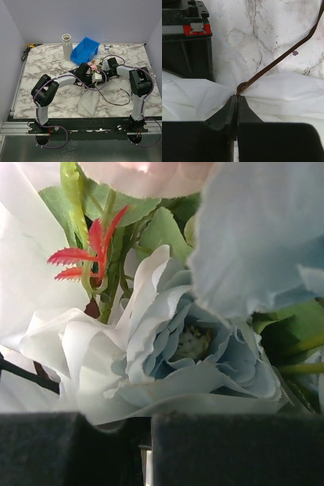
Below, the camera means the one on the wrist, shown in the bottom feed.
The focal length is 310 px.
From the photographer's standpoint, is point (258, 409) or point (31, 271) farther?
point (31, 271)

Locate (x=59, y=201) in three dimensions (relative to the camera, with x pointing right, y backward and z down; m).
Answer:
(-0.032, -0.095, -0.038)

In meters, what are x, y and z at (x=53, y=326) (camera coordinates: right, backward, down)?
(-0.033, -0.095, 0.001)

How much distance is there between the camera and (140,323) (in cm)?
7.7

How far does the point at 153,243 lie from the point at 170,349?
0.030 meters

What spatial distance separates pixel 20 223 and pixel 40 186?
0.046 feet

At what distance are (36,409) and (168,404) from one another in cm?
9.9

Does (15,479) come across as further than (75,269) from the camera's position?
No

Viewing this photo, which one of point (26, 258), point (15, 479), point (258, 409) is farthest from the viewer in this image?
point (26, 258)

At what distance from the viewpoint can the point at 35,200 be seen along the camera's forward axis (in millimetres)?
100

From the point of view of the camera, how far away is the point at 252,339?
76 mm

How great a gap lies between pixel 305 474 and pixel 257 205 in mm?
34

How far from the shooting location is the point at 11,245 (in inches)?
4.17

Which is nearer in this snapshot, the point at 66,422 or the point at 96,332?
the point at 66,422

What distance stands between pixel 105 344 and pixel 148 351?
0.049ft

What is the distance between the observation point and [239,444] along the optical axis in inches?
1.24

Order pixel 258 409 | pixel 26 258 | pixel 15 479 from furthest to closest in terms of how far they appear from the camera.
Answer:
pixel 26 258
pixel 258 409
pixel 15 479

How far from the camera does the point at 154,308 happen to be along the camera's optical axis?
7.5cm

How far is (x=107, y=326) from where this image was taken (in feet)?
0.289

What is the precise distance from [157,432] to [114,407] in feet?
0.167

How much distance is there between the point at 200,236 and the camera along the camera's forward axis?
4.7 cm

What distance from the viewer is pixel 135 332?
7.7 cm

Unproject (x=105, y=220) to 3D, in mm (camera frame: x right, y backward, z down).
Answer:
(-15, -83, -28)
